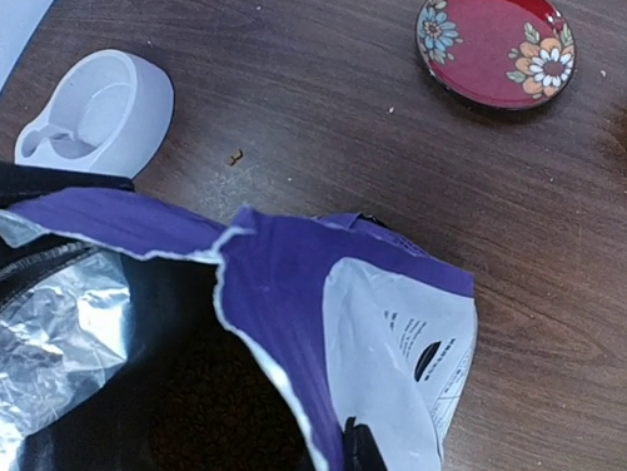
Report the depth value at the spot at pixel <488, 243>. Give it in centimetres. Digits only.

34

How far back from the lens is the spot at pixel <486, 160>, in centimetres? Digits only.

35

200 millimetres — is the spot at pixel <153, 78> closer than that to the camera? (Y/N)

N.

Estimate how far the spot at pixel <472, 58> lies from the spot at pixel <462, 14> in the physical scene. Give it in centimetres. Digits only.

5

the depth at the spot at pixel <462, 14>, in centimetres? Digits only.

37

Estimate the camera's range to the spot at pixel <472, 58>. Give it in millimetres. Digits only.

359

